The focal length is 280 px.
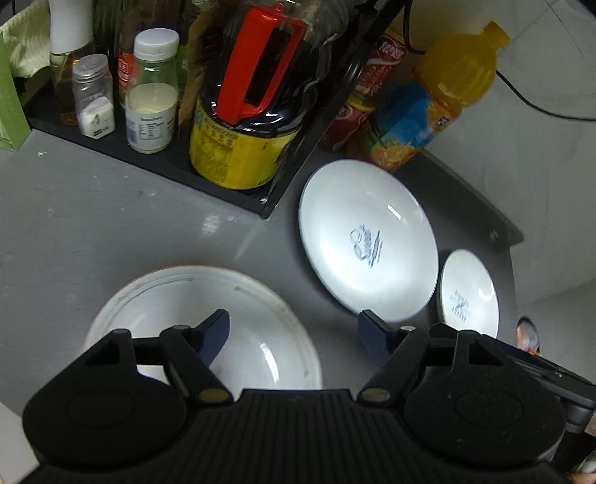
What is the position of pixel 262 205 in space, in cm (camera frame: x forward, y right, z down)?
(27.3, -3.1, -4.4)

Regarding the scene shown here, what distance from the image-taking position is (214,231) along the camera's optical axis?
10.57 inches

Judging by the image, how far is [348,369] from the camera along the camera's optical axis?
0.27 meters

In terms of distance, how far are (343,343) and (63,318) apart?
279 mm

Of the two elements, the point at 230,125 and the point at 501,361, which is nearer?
the point at 501,361

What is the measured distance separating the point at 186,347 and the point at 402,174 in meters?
0.43

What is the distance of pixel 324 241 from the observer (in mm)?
303

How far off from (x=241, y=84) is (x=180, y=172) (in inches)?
4.86

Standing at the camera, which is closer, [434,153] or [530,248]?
[434,153]

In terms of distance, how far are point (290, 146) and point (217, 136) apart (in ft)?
0.23

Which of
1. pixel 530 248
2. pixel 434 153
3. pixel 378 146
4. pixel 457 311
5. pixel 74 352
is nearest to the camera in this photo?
pixel 74 352

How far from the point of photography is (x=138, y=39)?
0.15m

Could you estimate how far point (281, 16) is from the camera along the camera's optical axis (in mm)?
122

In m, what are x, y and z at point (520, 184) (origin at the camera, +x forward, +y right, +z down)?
(0.382, 0.423, -0.123)

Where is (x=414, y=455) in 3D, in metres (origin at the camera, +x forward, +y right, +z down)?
(0.039, 0.023, 0.039)

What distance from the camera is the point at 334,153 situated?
0.38 meters

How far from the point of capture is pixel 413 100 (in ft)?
0.83

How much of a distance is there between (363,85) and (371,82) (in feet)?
0.04

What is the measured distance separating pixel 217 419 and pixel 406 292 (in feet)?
0.99

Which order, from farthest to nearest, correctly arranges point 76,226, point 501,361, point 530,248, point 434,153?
point 530,248
point 434,153
point 76,226
point 501,361

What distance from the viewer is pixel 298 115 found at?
0.20 metres

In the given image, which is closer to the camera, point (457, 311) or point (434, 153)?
point (457, 311)

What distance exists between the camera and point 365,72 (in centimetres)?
25.6
